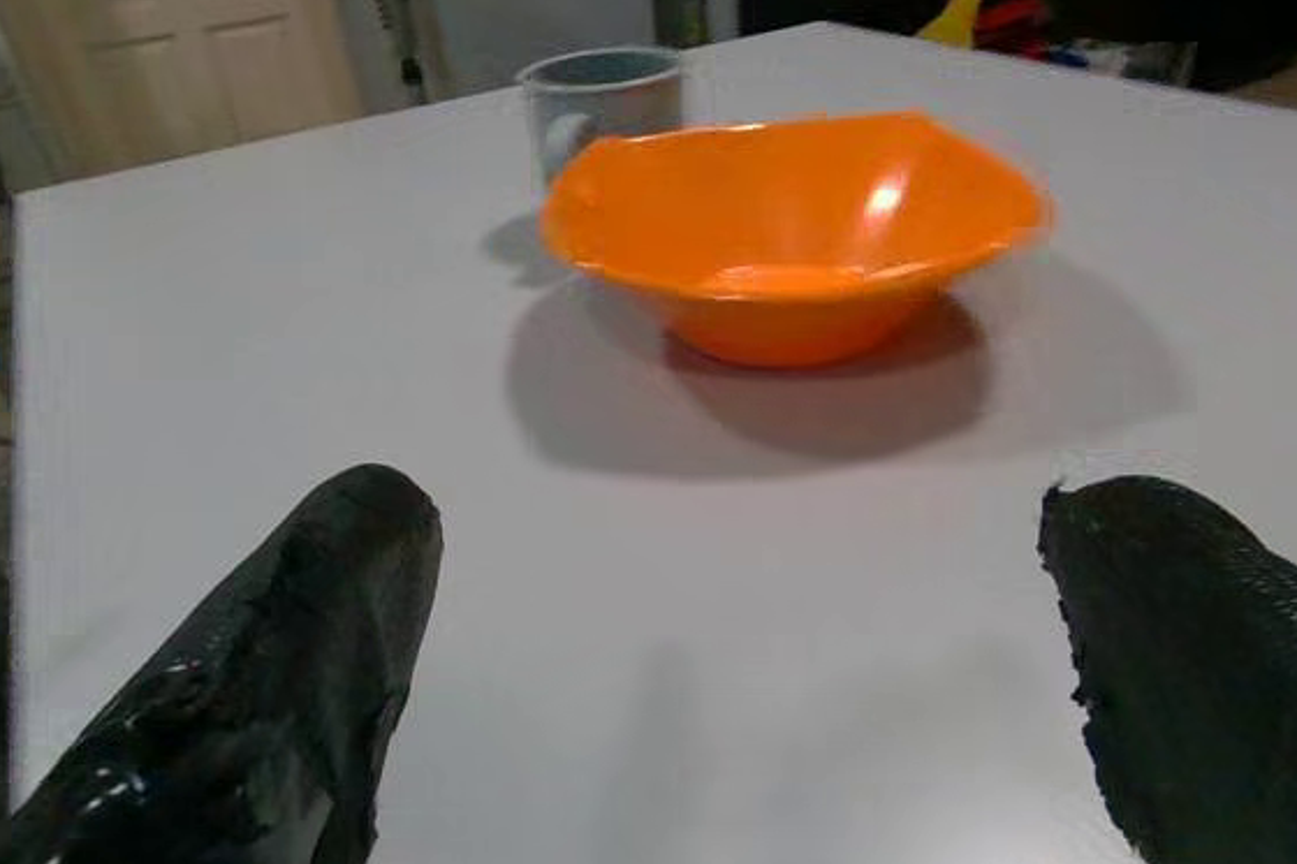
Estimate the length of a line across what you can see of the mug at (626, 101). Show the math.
Real size ≈ 7.1 cm
Edge pixels: (531, 125), (682, 88)
Apparent size = √((682 − 531)² + (125 − 88)²) = 155 px
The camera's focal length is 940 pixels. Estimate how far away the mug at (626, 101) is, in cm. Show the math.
Depth = focal length × real size / apparent size = 940 × 7.1 / 155 = 43.1 cm
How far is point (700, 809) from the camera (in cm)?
19.6
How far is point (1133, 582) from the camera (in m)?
0.083
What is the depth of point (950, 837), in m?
0.186
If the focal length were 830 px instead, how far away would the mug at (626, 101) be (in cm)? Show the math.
Depth = focal length × real size / apparent size = 830 × 7.1 / 155 = 38.0 cm
